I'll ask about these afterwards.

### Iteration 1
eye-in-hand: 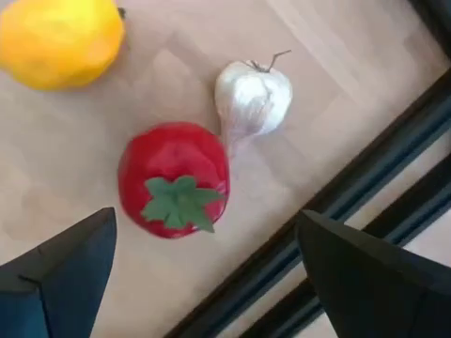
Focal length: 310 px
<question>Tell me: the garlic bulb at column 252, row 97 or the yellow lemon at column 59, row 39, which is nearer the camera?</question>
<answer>The yellow lemon</answer>

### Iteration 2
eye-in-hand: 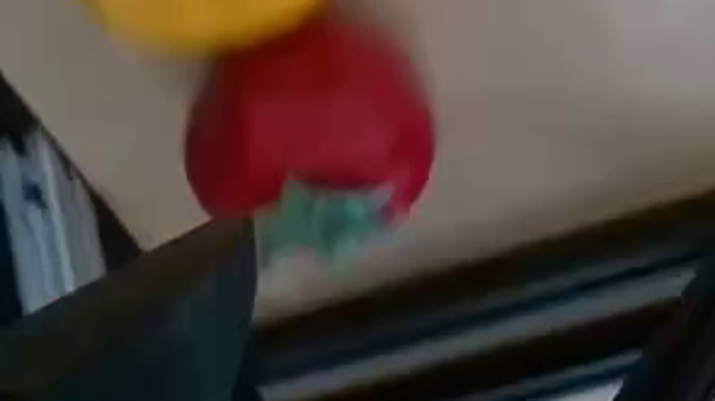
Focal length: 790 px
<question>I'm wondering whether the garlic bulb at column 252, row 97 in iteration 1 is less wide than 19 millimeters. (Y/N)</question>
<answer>N</answer>
